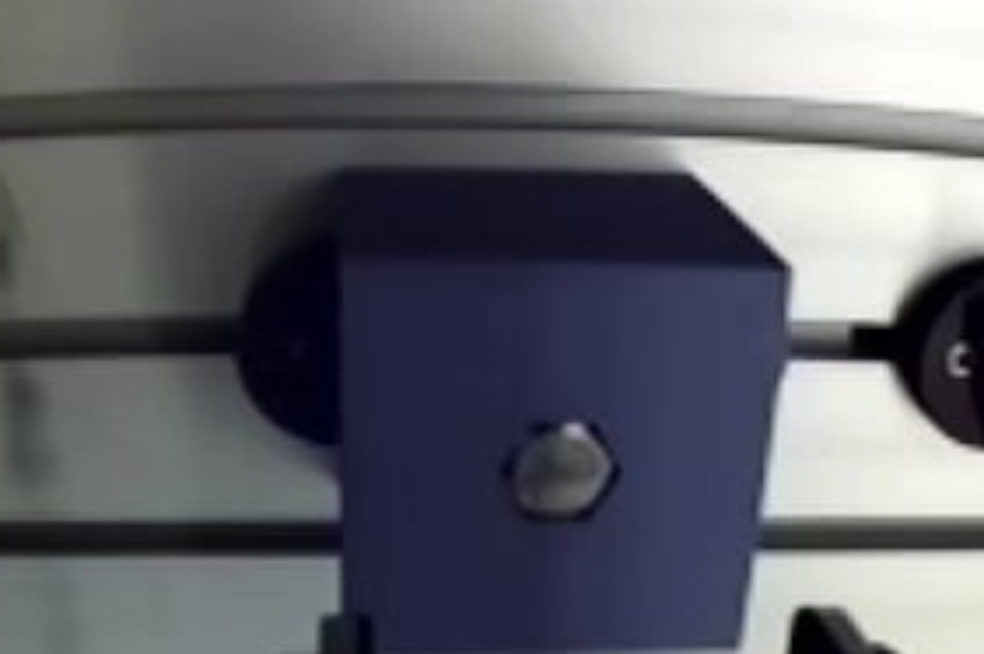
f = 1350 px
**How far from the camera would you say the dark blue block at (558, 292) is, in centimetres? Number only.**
21.2

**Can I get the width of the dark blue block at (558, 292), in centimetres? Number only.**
7.3

